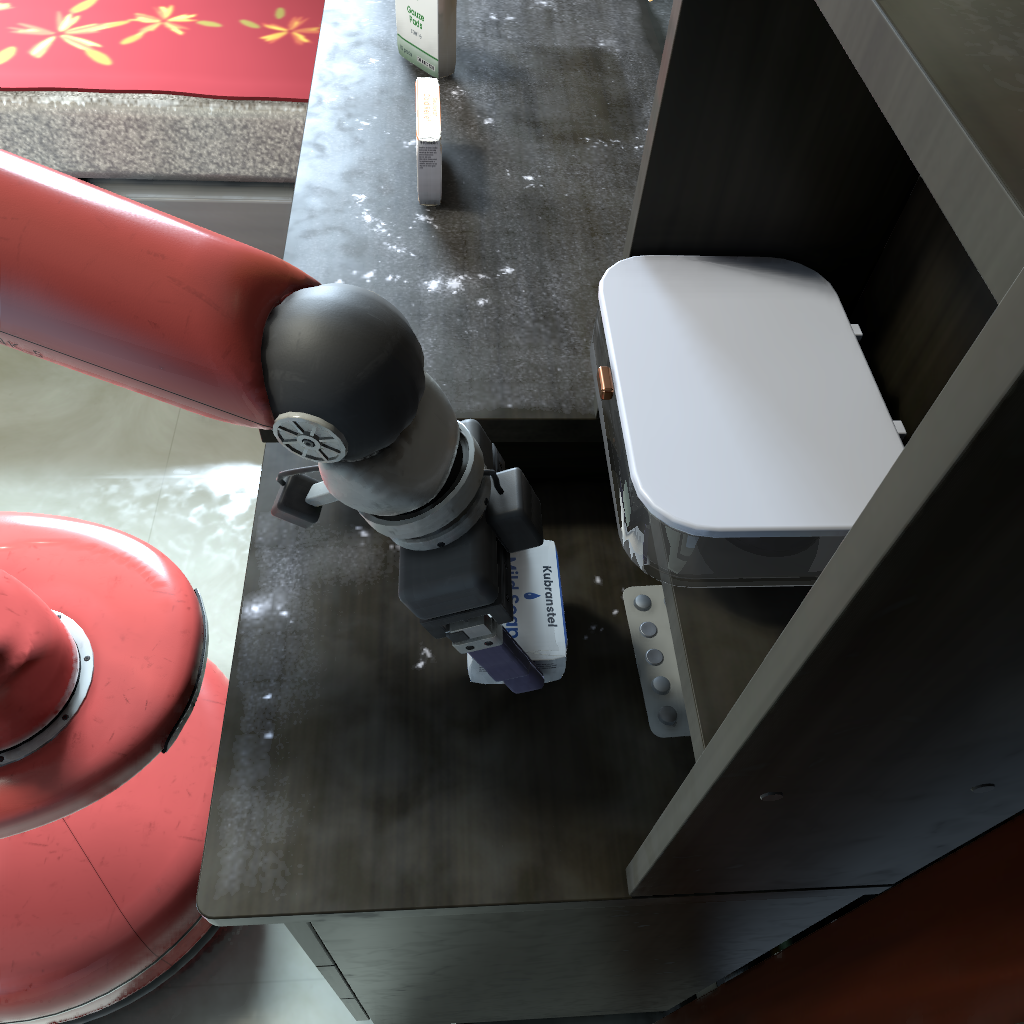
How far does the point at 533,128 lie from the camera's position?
2.702ft

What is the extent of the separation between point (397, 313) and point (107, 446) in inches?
52.82

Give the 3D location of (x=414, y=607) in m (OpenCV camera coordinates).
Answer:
(-0.050, 0.049, 0.433)

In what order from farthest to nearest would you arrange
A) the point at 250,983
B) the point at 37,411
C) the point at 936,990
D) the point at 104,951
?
the point at 37,411, the point at 250,983, the point at 104,951, the point at 936,990

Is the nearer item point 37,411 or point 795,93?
point 795,93

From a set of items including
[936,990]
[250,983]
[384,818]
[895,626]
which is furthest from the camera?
[250,983]

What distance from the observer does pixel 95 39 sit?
1.45 m

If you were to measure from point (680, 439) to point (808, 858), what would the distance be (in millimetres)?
241

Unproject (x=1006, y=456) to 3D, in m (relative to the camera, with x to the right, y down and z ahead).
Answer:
(0.106, -0.012, 0.181)

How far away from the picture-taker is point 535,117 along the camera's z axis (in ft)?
2.74

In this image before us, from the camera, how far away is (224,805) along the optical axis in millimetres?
522

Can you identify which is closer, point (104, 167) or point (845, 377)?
point (845, 377)

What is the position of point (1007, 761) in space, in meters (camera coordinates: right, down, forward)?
(0.201, 0.101, 0.343)

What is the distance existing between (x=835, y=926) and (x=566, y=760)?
17.9 cm

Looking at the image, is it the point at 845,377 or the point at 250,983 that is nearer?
the point at 845,377

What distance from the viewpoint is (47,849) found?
0.96 metres

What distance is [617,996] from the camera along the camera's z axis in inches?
35.64

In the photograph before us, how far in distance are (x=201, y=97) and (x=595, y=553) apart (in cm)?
114.6

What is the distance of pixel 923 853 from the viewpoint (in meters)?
0.46

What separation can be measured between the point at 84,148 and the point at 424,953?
136.8cm

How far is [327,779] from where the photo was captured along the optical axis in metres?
0.54

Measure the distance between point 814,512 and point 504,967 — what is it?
524mm

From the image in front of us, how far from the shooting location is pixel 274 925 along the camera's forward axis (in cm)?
107.9
